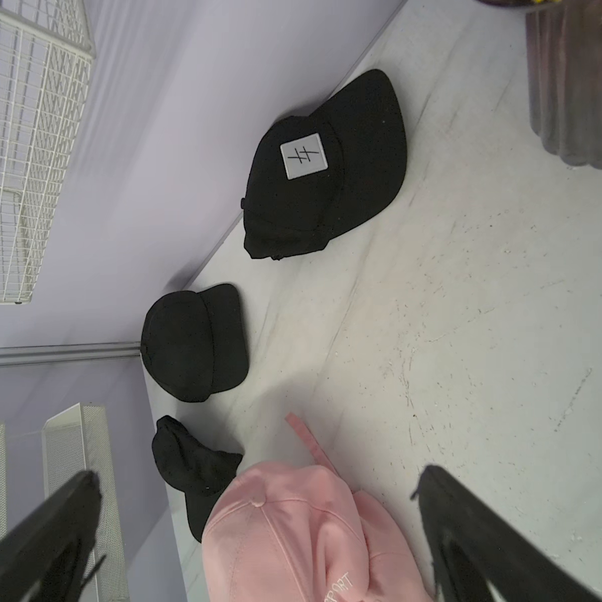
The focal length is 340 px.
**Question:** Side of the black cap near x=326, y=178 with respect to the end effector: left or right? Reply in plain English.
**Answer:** With respect to the fingers, the black cap near x=326, y=178 is located on the right.

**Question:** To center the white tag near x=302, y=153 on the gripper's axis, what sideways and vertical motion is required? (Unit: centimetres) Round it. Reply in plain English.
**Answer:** To line the gripper up with the white tag near x=302, y=153 in its own frame, it should move 6 cm to the right and 5 cm up.

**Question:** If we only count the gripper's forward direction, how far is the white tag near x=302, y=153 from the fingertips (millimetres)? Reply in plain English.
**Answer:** Projected onto the approach axis, the distance from the fingertips to the white tag near x=302, y=153 comes to 387 mm.

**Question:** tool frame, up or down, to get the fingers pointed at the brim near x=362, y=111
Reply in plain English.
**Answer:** For pointing at the brim near x=362, y=111, the required vertical shift in the tool frame is up.

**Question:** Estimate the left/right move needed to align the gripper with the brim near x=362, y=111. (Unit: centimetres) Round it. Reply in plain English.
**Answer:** The left-right offset of the brim near x=362, y=111 with respect to the end effector is 12 cm to the right.

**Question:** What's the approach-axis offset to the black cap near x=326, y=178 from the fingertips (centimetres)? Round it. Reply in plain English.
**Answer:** Measured along the approach axis, the fingertips are short of the black cap near x=326, y=178 by 37 cm.

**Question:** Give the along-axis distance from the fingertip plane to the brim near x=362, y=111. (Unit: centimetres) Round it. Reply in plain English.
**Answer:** To be level with the brim near x=362, y=111, the gripper must still advance 38 cm.

